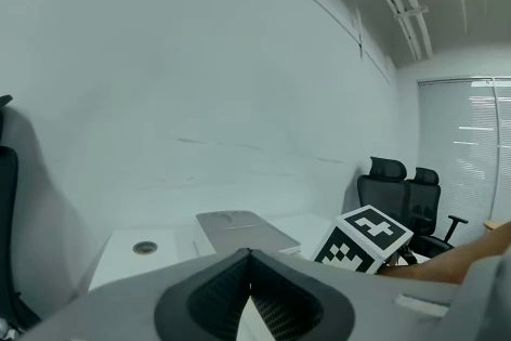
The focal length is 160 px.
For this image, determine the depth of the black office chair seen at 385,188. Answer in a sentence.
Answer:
In this image, the depth of the black office chair seen at 385,188 is roughly 101.8 cm.
